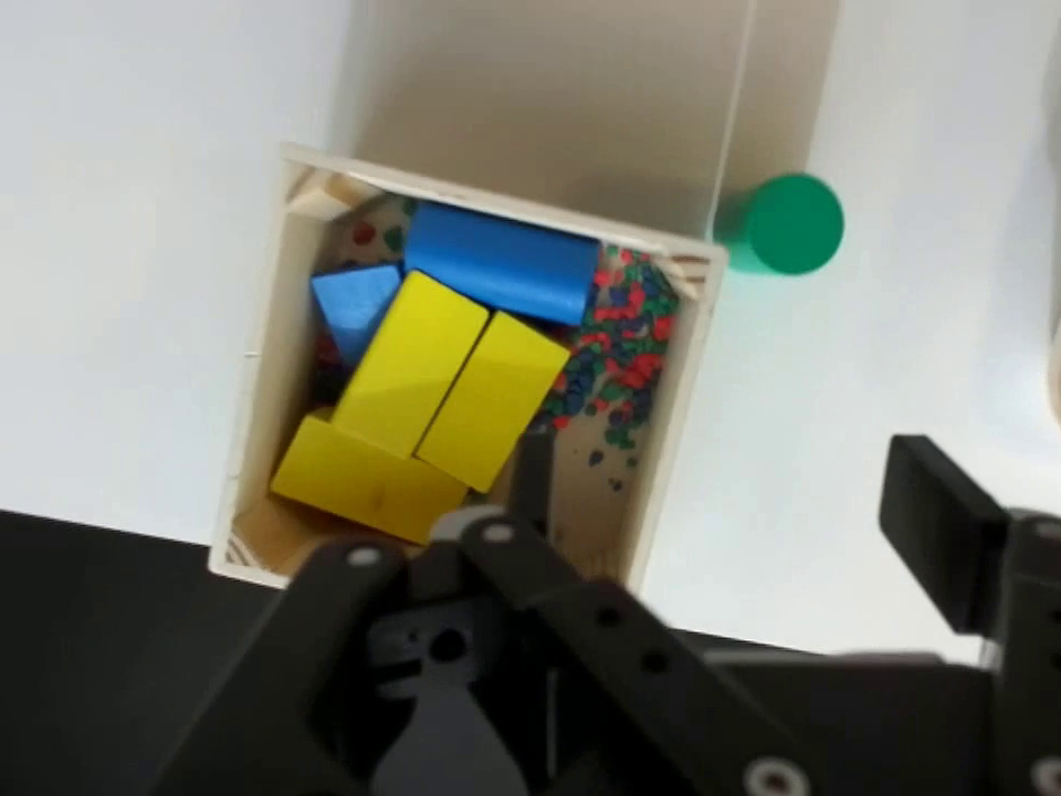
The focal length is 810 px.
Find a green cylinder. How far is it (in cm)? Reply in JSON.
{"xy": [795, 224], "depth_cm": 27.0}
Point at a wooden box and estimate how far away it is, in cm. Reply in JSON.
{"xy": [668, 420], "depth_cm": 26.6}
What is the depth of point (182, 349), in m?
0.302
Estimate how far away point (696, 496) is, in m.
0.310
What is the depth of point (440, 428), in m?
0.274
